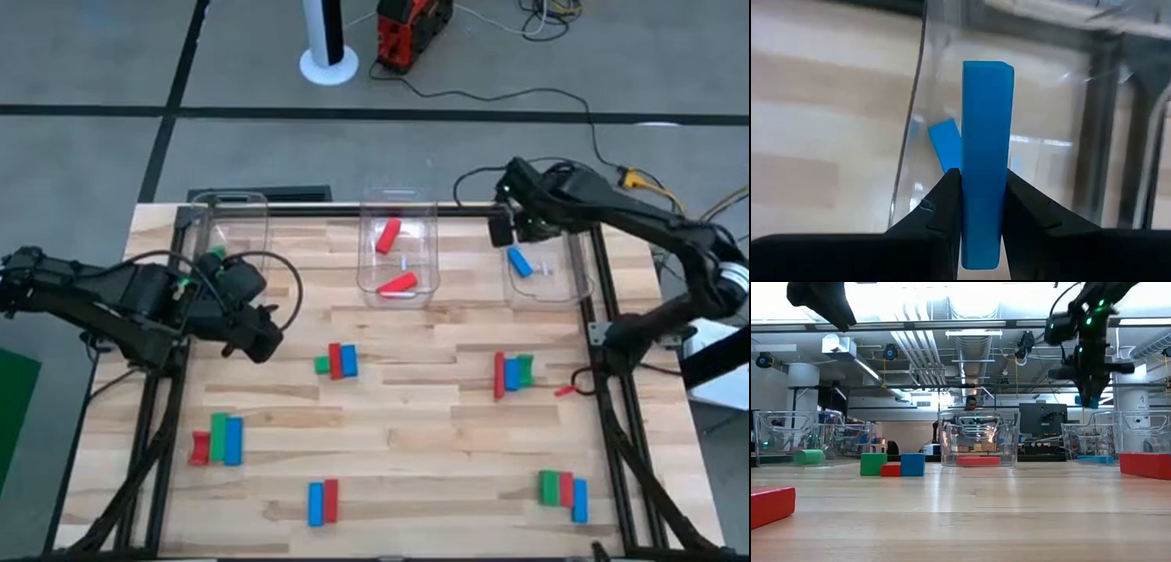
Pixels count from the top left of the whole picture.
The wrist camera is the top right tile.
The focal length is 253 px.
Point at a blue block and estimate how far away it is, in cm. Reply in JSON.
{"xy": [985, 156], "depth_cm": 8.0}
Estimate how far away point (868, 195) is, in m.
0.230
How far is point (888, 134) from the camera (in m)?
0.233
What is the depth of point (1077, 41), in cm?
24.3
